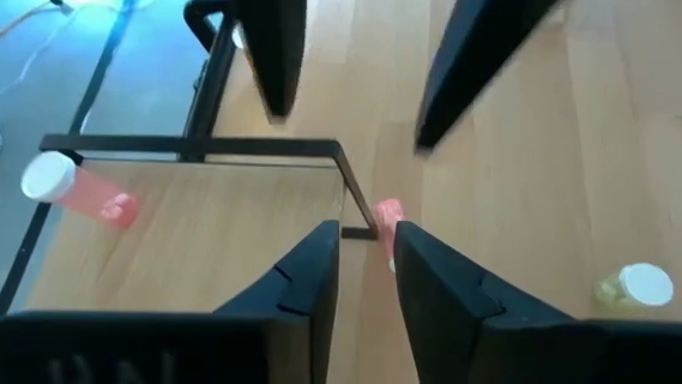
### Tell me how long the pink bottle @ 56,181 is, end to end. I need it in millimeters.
67 mm

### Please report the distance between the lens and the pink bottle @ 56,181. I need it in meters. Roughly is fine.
0.20 m

